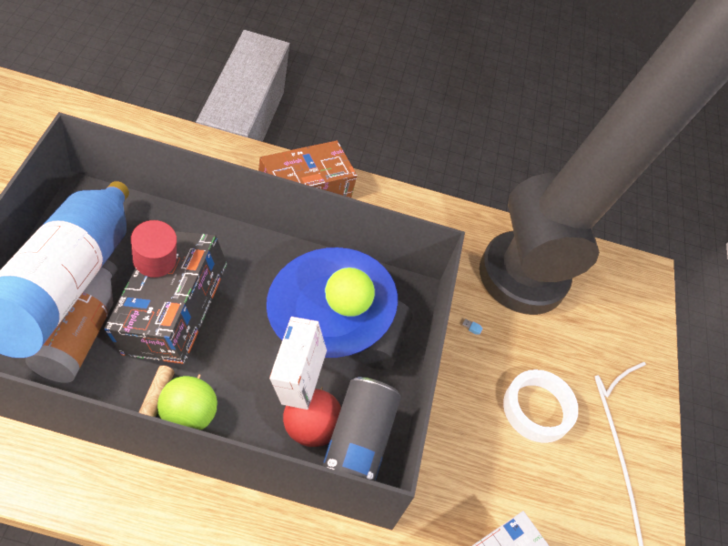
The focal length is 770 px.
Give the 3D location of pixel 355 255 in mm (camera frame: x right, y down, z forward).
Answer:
(-12, -25, 1101)

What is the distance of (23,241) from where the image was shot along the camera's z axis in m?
1.088

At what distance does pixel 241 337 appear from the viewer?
1.068 m

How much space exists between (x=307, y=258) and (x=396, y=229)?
0.446ft

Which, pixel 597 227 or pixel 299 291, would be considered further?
pixel 597 227

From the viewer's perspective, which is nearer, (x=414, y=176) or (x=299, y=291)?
(x=299, y=291)

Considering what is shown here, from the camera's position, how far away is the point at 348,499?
0.905m

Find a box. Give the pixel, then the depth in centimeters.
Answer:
[298, 363], 89.4 centimeters

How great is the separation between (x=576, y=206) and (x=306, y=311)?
0.391 meters

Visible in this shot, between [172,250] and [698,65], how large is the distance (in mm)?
654

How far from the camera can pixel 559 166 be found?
2.493m

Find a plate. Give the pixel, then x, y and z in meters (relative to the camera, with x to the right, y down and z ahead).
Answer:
[311,302], at (-0.073, 0.041, 1.072)

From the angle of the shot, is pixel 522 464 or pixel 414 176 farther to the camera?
pixel 414 176

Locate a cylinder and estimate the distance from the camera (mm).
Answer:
(154, 248), 974 mm

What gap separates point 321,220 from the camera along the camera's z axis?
1140 mm

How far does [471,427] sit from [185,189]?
543 mm

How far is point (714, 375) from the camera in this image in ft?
6.947

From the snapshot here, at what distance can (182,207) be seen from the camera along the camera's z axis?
3.871 ft

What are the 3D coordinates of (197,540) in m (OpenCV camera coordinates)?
(-0.195, 0.314, 0.904)

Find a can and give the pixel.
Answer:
(363, 428)

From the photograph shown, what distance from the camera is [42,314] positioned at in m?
0.857
